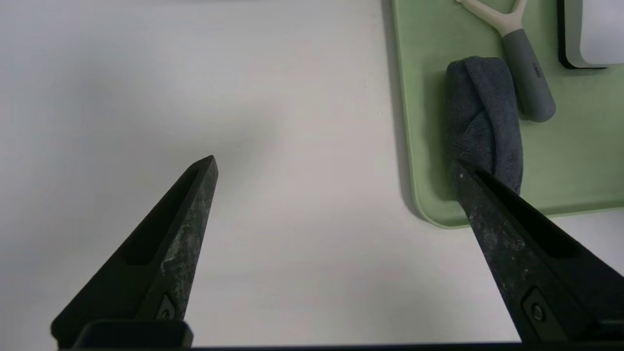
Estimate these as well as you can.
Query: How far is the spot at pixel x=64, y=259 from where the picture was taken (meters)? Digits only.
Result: 0.269
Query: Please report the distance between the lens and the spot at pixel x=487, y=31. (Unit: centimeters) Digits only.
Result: 29.4
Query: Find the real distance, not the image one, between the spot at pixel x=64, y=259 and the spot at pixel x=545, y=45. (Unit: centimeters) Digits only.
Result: 48.1
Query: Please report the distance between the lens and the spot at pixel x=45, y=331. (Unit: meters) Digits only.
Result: 0.267
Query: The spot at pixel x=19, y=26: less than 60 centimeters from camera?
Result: Yep.
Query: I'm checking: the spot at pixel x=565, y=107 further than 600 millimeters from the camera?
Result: Nope.
